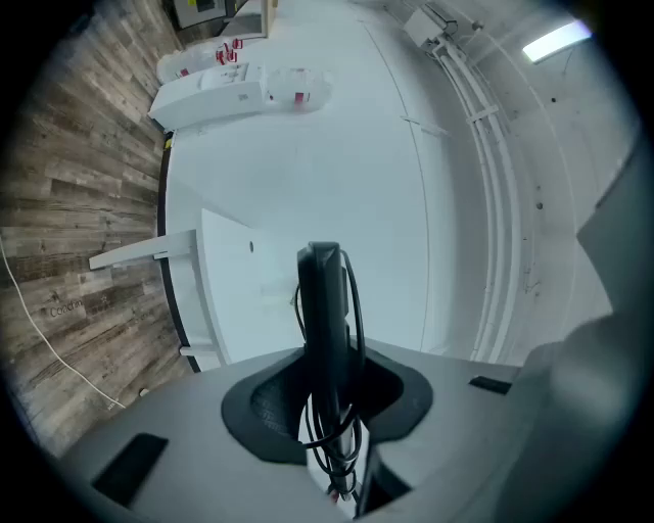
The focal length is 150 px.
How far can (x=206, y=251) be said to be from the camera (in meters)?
0.38

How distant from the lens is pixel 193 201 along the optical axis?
2.734 feet

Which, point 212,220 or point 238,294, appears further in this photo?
point 238,294

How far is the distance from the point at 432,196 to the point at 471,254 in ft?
3.38

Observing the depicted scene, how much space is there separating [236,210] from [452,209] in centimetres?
214.5

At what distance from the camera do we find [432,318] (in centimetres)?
152.0

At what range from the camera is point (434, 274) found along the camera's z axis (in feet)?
4.74

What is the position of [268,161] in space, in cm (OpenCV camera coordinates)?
(-41.8, -71.9, 94.0)

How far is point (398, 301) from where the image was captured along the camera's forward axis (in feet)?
4.38

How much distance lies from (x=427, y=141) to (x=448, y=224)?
3.221 ft

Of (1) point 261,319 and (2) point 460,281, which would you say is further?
(2) point 460,281

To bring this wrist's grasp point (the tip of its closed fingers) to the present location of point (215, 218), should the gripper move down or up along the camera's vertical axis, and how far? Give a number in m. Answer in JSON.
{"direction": "up", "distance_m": 0.200}

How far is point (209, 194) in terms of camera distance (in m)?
0.86

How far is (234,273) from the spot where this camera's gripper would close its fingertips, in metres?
0.62

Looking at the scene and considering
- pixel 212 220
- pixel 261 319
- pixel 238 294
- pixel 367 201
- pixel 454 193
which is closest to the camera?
pixel 212 220

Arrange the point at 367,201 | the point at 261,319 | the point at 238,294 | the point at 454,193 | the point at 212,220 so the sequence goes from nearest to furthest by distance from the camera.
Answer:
the point at 212,220, the point at 238,294, the point at 261,319, the point at 367,201, the point at 454,193

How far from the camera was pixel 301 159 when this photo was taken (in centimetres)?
99.9

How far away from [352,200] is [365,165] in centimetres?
34.5

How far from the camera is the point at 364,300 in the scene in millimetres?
1234

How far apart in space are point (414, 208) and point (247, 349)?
163.2cm

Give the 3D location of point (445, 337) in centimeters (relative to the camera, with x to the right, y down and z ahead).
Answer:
(157.6, 100.2, 165.3)

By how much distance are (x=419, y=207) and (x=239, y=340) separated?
168.0 cm

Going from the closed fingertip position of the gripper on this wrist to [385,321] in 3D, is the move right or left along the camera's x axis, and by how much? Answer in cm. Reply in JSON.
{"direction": "right", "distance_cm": 53.1}

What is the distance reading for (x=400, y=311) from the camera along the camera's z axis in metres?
1.36

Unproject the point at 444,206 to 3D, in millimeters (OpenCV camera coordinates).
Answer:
(1287, -622, 1411)

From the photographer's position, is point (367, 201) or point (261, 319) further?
point (367, 201)

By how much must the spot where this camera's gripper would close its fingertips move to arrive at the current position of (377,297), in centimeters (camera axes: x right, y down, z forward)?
(42.2, 24.5, 115.7)
